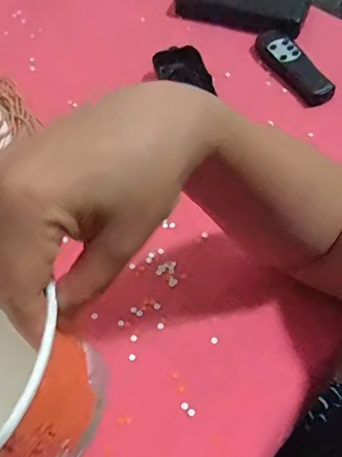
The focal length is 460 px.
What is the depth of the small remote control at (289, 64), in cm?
50.1
